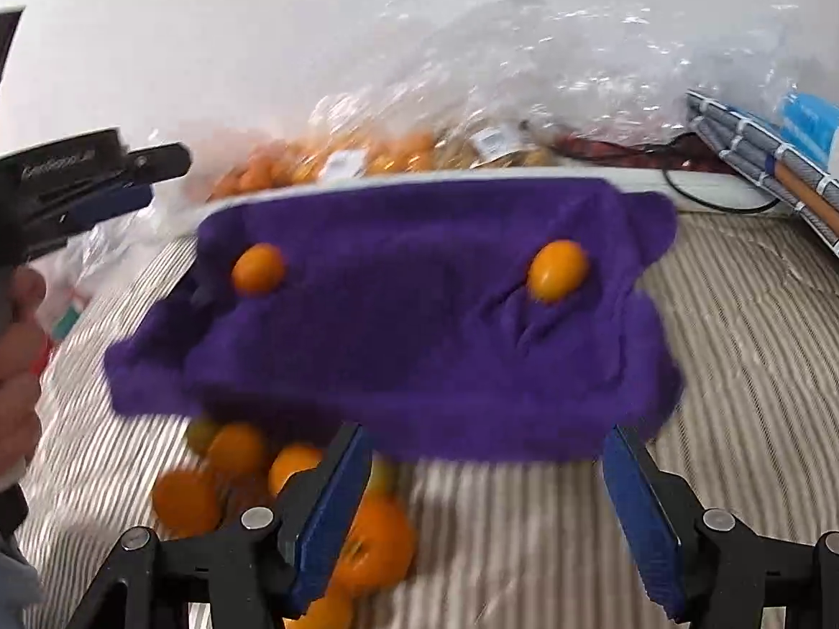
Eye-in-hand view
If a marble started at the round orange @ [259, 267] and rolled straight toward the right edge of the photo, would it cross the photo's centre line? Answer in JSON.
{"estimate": "yes"}
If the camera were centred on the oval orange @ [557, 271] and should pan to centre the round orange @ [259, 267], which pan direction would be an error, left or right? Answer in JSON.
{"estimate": "right"}
